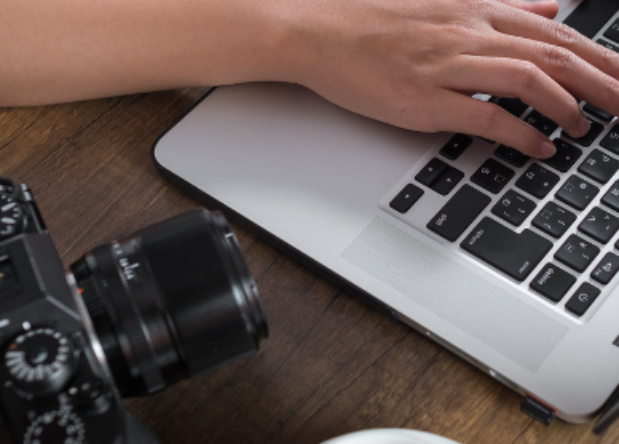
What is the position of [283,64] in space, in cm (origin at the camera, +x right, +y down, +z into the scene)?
(-2, -11, 61)

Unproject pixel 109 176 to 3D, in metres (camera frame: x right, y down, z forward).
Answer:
(-0.13, -0.03, 0.62)

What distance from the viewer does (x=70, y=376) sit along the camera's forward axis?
417 millimetres

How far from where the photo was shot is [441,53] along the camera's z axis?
58cm

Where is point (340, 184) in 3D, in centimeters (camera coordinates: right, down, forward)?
(2, -2, 58)

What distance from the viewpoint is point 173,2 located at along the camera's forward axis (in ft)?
2.07

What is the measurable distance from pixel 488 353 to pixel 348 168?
0.16m

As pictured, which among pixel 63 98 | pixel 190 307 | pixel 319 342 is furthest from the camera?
pixel 63 98

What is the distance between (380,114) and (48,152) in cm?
23

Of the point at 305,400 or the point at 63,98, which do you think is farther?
the point at 63,98

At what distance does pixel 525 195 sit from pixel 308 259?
14 centimetres

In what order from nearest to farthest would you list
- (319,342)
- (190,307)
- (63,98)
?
1. (190,307)
2. (319,342)
3. (63,98)

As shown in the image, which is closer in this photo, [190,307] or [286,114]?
[190,307]

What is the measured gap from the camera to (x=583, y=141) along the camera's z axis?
1.87 ft

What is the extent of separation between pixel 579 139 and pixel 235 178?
0.23m

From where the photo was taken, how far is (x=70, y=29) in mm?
629

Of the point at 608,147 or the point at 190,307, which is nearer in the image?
the point at 190,307

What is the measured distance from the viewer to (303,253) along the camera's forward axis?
1.82ft

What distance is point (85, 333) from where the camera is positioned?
0.43 metres

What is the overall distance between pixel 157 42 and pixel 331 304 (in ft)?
0.71

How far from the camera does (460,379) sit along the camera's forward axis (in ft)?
1.69

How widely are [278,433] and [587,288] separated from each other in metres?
0.19

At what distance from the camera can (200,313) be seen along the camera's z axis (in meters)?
0.45
